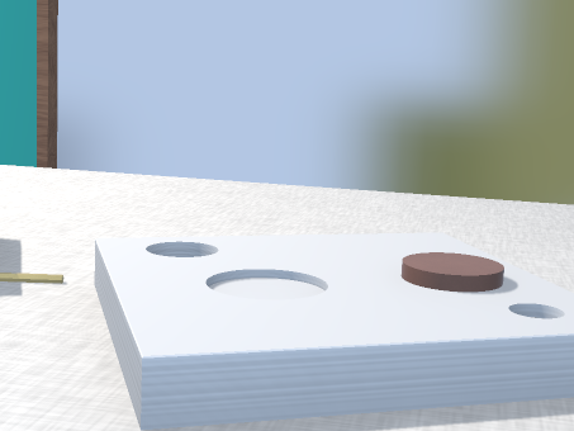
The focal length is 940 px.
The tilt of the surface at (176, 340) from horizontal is 0 degrees.
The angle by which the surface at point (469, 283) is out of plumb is 0 degrees.
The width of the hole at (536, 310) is 21 mm.
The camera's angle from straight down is 80 degrees.
